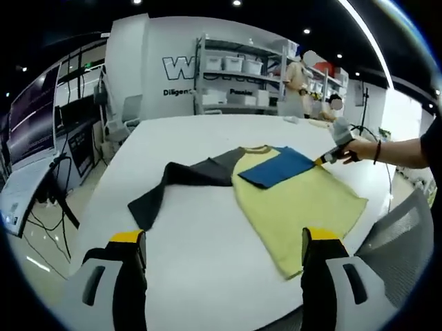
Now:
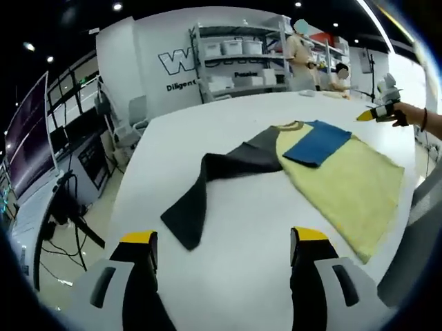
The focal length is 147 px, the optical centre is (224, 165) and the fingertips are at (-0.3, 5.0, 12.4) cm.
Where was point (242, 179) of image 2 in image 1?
[196, 188]
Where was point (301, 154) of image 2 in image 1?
[256, 176]
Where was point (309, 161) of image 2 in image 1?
[259, 182]
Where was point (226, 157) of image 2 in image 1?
[187, 168]
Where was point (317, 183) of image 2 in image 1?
[259, 202]
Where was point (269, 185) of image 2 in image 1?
[216, 197]
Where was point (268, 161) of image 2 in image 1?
[222, 177]
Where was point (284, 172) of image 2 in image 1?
[232, 189]
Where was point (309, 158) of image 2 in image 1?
[261, 180]
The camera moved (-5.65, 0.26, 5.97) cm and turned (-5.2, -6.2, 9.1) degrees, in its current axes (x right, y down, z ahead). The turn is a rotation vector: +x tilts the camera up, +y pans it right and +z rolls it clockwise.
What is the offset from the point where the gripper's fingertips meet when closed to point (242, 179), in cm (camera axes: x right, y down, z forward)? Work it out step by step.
Match in image 1: (196, 188)
Lens distortion: small
With the camera's turn undone = (196, 188) rotated by (5.2, 6.2, -9.1) degrees = (215, 177)
Parallax in x = 215 - 242 = -27 px
Pixels from centre = 215 - 224 = -9 px
Depth = (focal length * move right - pixels from centre * move ahead) / parallax = (147 * (-5.65) - (-9) * 5.97) / (-27) = (-830.55 - (-53.73)) / (-27) = -776.82 / (-27) = 28.8 cm
Right of the camera = (x - centre x) * depth / focal length = (242 - 224) * 28.8 / 147 = 3.5 cm
Down from the camera = (y - centre y) * depth / focal length = (179 - 165) * 28.8 / 147 = 2.7 cm
Offset = (right, down, depth) - fingertips = (3.5, 2.7, 28.8) - (-0.3, 5.0, 12.4) = (3.8, -2.3, 16.4) cm
Between the fingers? no
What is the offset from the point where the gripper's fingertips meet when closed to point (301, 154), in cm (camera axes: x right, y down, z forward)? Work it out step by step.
Match in image 1: (256, 176)
Lens distortion: too large to triangulate
Estimated depth ≈ 30.3 cm
Right of the camera ≈ 17.7 cm
Down from the camera ≈ -2.5 cm
Offset = (right, down, depth) - fingertips = (17.7, -2.5, 30.3) - (-0.3, 5.0, 12.4) = (18.0, -7.5, 17.9) cm
Between the fingers? no
